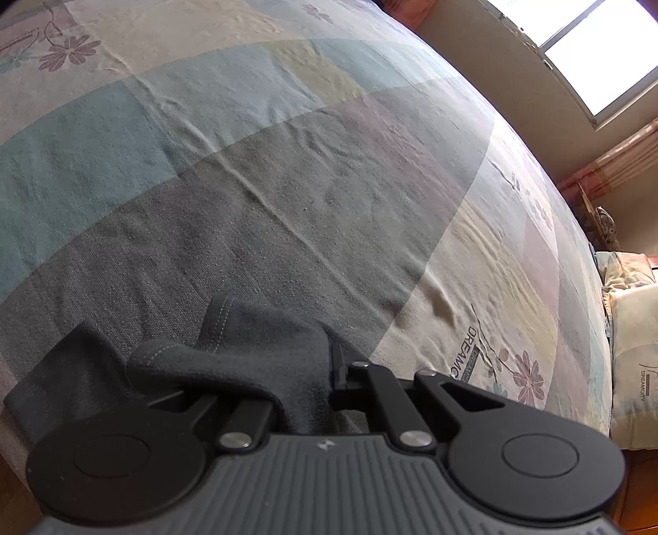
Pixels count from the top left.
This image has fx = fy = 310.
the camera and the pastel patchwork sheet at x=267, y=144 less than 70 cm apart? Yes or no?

Yes

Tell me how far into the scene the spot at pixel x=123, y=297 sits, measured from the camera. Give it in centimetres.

18.6 cm

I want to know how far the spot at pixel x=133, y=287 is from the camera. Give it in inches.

7.5 in

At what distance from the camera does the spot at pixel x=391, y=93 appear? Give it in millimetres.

503 mm

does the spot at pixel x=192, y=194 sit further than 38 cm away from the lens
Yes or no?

No

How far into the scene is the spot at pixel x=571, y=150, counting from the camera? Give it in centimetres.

157.6 cm

